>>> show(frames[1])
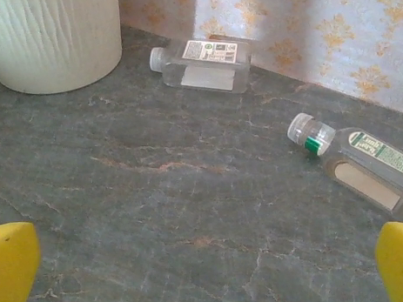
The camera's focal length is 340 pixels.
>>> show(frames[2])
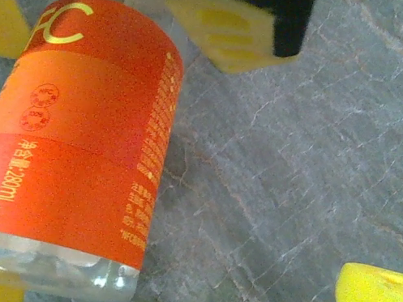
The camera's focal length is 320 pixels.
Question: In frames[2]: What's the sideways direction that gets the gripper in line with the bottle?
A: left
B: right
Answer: A: left

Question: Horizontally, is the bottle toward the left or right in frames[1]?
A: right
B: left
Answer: A: right

